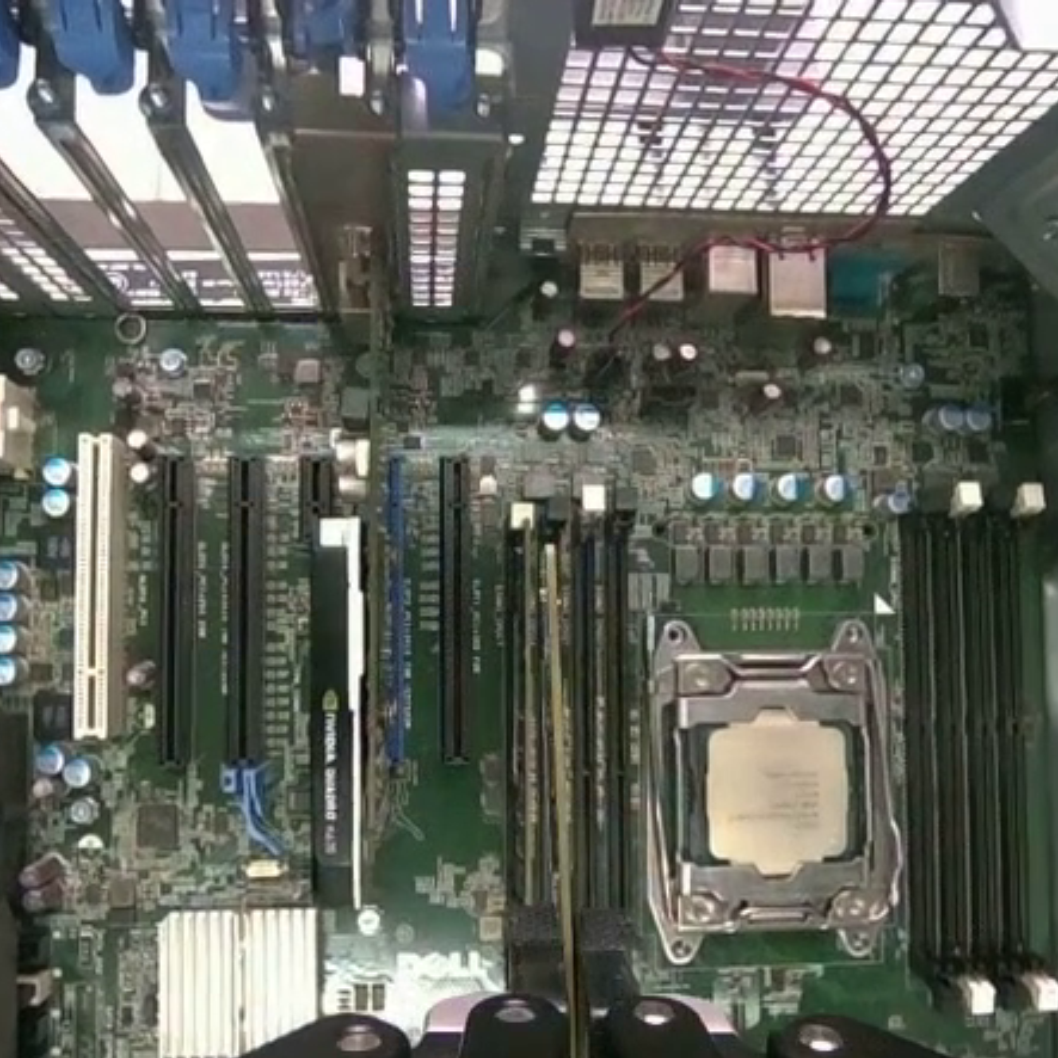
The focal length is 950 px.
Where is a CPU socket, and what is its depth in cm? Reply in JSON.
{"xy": [777, 791], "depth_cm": 28.3}
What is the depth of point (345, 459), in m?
0.225
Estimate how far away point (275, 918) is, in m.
0.270
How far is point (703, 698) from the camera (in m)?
0.284
